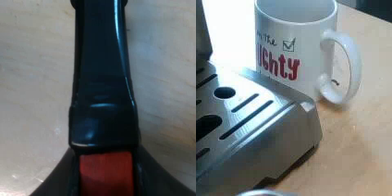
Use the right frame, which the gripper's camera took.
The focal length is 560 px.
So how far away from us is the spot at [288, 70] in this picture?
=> about 556 mm
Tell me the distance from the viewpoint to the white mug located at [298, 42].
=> about 534 mm
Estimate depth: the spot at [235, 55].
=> about 655 mm
